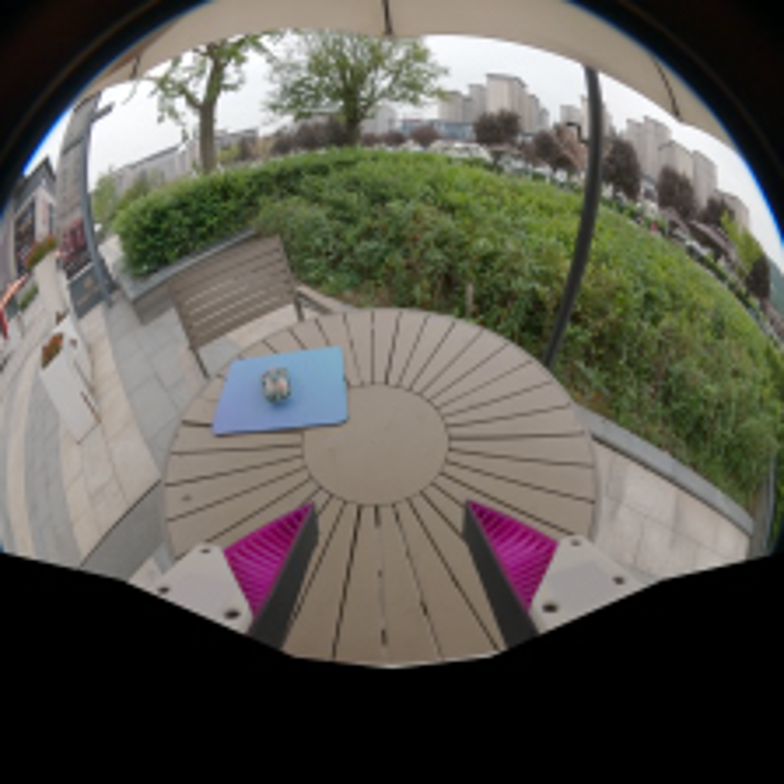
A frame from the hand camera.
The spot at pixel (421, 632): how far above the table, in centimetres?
Its height is 0.0 centimetres.
